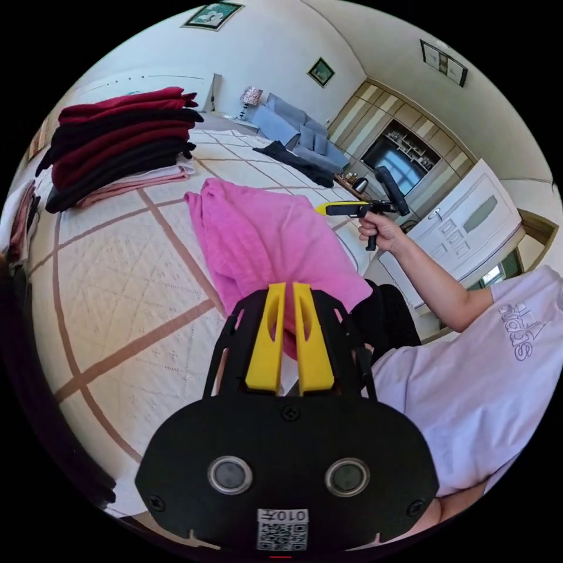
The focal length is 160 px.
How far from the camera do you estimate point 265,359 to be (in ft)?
0.23

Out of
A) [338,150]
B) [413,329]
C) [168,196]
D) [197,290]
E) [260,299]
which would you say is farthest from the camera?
[338,150]

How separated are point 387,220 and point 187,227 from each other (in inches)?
15.36

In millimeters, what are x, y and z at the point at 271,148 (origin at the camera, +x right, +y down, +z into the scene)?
(-52, -664, 618)

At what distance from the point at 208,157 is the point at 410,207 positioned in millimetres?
3723

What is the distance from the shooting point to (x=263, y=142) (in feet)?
2.42

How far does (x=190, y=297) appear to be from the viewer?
162 mm

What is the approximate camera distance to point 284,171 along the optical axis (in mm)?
532

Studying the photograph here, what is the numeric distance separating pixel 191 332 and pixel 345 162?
381.4 cm

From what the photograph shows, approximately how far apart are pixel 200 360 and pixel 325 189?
2.433ft

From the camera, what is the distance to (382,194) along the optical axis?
8.973 feet

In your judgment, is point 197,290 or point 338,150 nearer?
point 197,290

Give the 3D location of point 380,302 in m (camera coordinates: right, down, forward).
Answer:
(0.298, 0.048, 0.449)

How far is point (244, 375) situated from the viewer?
0.06 meters

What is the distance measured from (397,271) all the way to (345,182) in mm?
1424

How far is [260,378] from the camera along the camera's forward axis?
6.3 cm

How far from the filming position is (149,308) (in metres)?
0.13

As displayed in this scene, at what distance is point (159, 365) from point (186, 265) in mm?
115

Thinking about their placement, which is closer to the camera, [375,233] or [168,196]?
[168,196]

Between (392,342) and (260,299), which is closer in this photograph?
(260,299)

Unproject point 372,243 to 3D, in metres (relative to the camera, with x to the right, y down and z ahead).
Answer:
(0.214, -0.103, 0.350)

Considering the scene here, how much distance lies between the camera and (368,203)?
30.0 cm

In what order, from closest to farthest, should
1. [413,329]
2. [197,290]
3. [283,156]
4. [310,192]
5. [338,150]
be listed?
[197,290]
[413,329]
[310,192]
[283,156]
[338,150]
